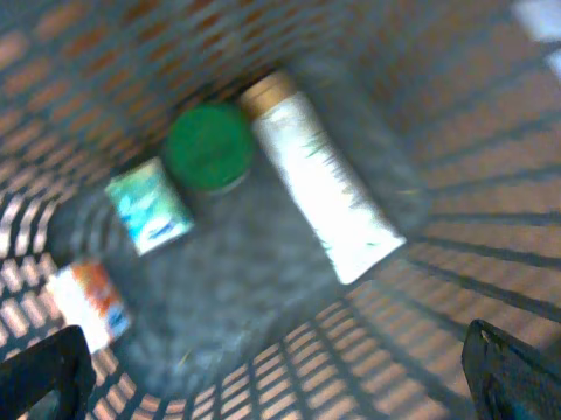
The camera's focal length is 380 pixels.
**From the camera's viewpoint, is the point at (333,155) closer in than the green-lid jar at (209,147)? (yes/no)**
No.

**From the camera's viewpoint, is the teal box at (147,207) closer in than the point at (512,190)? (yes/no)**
No.

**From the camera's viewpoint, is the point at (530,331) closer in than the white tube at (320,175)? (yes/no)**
Yes.

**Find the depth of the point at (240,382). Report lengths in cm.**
34.0 cm.

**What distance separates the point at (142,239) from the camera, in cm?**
36.2 cm.

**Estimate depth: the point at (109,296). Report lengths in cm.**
35.7 cm.

